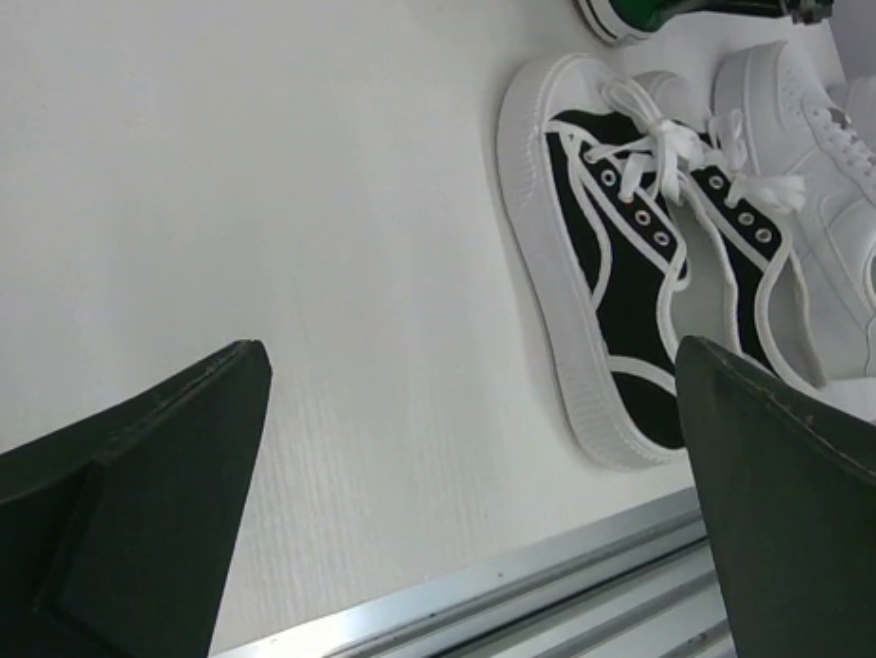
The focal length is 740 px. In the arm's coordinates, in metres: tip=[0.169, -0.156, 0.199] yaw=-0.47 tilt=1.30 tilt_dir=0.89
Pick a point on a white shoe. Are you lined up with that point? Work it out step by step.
White shoe: pixel (857, 232)
Where the gripper would land if it went straight down: (186, 444)
Offset right in the image ≈ 0.400 m
Offset up in the image ≈ 0.160 m
Image right, in the arm's axes = (cos(yaw), sin(yaw)) = (cos(-0.47), sin(-0.47)) = (0.892, -0.453)
Image up, in the arm's axes = (-sin(yaw), cos(yaw)) = (0.453, 0.892)
Move = offset right × image right + offset up × image up = 0.400 × (0.892, -0.453) + 0.160 × (0.453, 0.892) = (0.429, -0.038) m
Goal = tip + move = (0.169, -0.156) + (0.429, -0.038) = (0.598, -0.194) m
Distance to move = √(0.429² + (-0.038)²) = 0.431 m
Lined up (within 0.02 m)? 0.431 ≥ 0.02, so no
